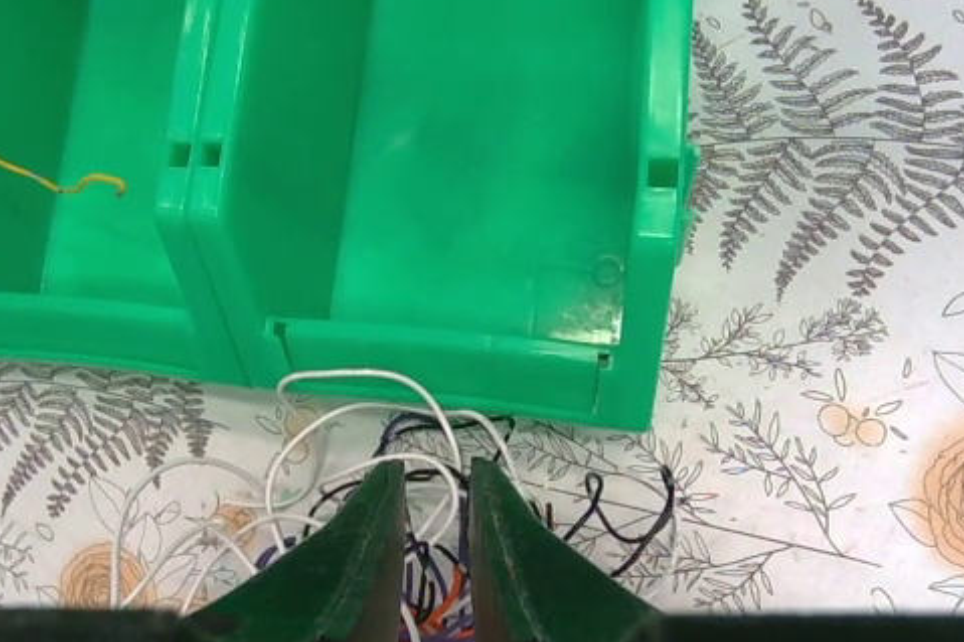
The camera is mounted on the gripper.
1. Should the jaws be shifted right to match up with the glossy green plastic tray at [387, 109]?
No.
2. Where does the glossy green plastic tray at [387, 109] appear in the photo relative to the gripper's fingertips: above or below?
Above.
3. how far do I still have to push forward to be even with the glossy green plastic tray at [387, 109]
0.167 metres.
